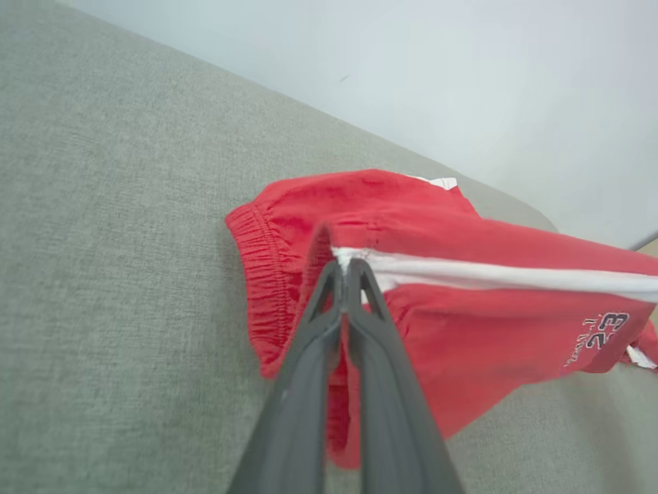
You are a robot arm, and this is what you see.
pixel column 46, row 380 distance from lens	0.121m
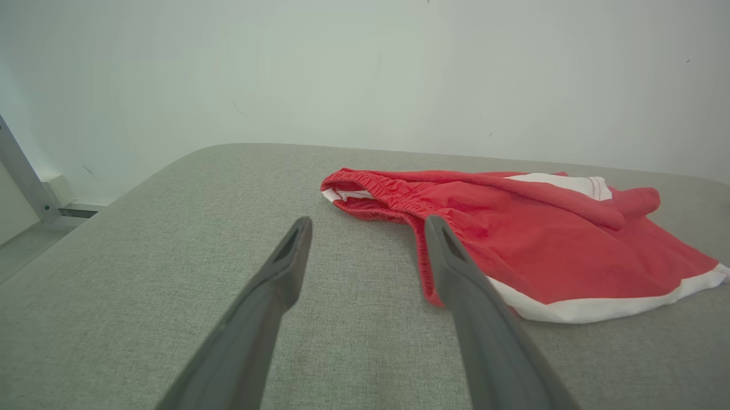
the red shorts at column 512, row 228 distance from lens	0.258m
